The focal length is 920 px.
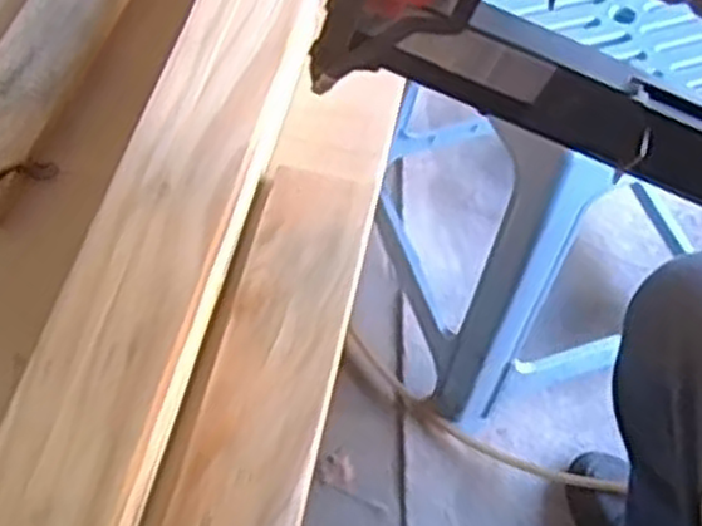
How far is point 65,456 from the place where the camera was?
39.8 centimetres

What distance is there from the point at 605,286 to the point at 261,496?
2.638 ft

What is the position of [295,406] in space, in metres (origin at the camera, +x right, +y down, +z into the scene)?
(-0.028, 0.072, 0.460)

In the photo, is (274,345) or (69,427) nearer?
(69,427)

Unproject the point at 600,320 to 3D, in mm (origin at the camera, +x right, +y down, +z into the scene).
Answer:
(308, 71, 1156)

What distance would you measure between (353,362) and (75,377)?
2.504ft

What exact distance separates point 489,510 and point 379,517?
12.7cm

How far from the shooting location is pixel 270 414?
457 millimetres

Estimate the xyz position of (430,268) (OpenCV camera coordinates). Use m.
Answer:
(0.106, 0.007, 1.249)

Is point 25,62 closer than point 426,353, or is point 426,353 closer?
point 25,62

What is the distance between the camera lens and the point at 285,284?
19.55 inches

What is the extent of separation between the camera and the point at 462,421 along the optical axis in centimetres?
111.5

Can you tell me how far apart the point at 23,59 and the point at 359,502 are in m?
0.68

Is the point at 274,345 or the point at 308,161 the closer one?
the point at 274,345

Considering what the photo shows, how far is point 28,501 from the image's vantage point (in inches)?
15.05

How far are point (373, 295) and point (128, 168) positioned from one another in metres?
0.77

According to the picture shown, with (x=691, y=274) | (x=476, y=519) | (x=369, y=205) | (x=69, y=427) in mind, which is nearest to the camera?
(x=69, y=427)

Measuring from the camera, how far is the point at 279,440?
0.45 metres

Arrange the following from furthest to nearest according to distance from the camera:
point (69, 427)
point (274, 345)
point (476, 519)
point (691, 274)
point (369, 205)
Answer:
point (476, 519) → point (691, 274) → point (369, 205) → point (274, 345) → point (69, 427)

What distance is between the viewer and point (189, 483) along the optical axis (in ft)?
1.45

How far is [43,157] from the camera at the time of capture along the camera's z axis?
1.804 feet

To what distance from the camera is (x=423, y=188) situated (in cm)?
125.3

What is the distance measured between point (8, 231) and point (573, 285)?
31.26 inches
